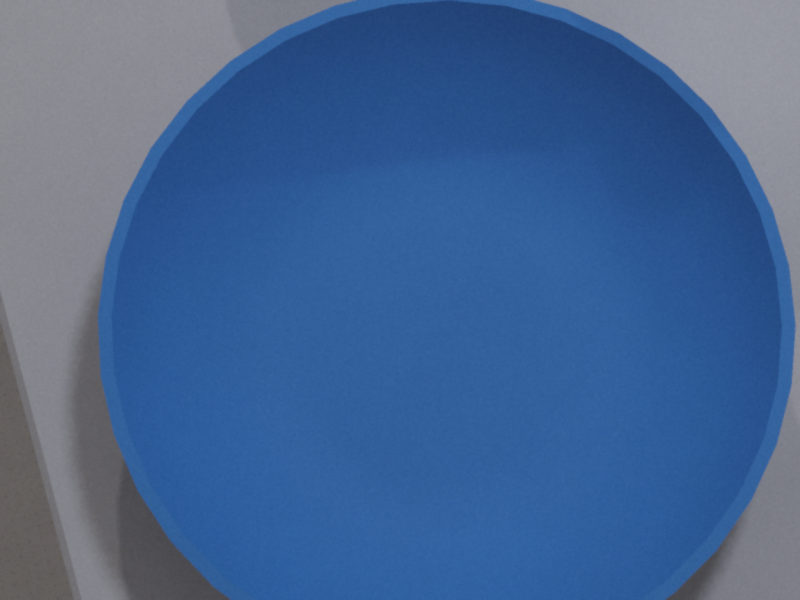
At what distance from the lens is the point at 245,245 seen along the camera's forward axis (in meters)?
0.485

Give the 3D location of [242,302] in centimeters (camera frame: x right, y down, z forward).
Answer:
(-3.6, 0.1, 48.4)

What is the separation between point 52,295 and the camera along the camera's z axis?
492 millimetres

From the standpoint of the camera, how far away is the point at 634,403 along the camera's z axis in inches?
18.91

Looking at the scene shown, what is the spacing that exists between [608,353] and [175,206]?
0.343 feet

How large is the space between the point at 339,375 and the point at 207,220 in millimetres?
47

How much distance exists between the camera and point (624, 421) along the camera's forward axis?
18.89 inches

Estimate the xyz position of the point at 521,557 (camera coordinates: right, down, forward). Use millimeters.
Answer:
(27, 58, 470)

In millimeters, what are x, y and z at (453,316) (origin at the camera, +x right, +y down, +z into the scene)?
(12, 4, 487)

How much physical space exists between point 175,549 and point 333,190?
0.090 metres

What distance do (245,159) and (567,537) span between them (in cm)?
11.3

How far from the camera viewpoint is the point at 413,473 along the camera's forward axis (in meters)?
0.480

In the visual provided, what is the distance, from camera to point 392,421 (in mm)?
482

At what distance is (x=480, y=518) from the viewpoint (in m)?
0.478

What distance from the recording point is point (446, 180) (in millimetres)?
493

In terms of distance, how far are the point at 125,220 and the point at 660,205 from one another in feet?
0.398

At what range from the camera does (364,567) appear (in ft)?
1.536

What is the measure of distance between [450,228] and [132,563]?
106mm
